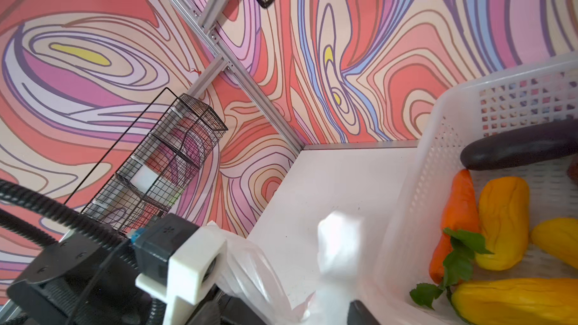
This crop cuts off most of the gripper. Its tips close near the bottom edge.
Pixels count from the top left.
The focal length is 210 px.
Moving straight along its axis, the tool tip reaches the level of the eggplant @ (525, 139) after 0.23 m.
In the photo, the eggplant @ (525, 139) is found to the right of the gripper.
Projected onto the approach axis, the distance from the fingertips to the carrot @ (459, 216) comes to 0.17 m.
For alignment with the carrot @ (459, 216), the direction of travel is right.
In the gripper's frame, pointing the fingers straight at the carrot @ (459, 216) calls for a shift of 0.23 m right and 0.06 m down.
